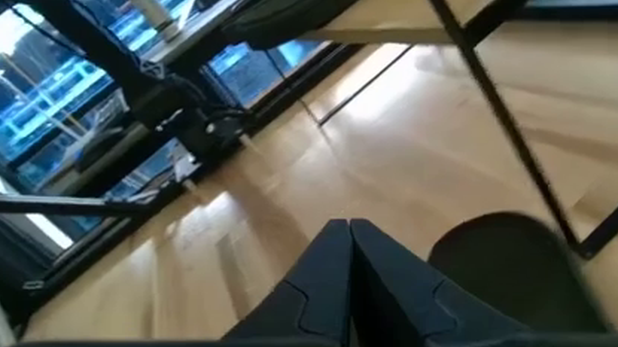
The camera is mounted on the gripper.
What's the z-distance of the spot at [24, 203] from the camera?
A) 70 cm B) 105 cm C) 46 cm D) 31 cm
A
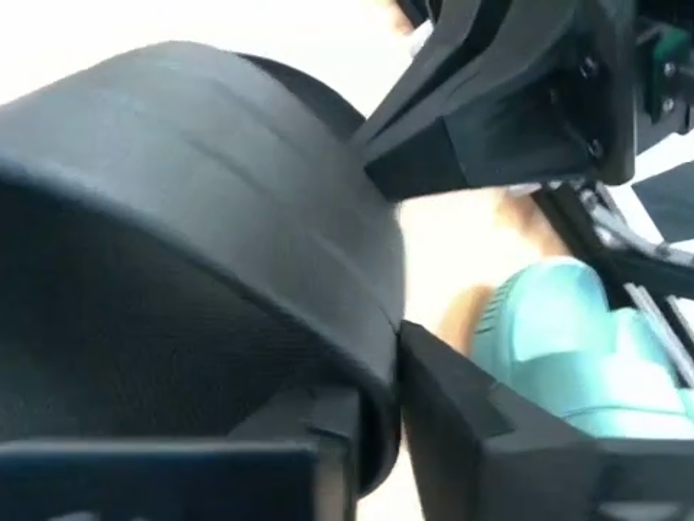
What's the z-distance of the spot at [366, 421] from the camera?
A) 8 cm B) 17 cm C) 4 cm
A
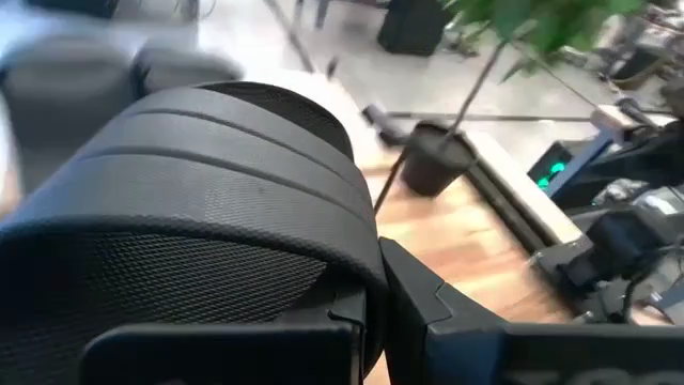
What's the z-distance of the spot at [351, 176] from the camera?
A) 6 cm B) 18 cm C) 10 cm D) 3 cm
C
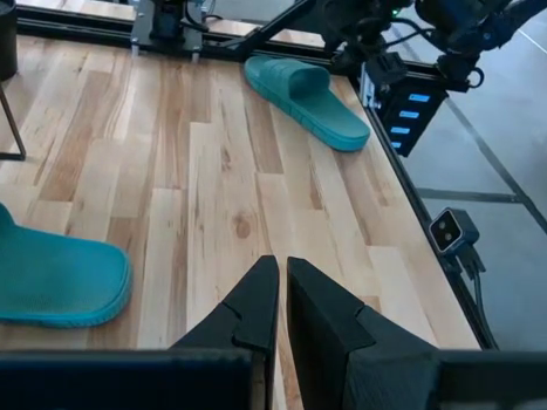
What's the z-distance of the spot at [238, 368] from the camera?
A) 3 cm B) 6 cm
A
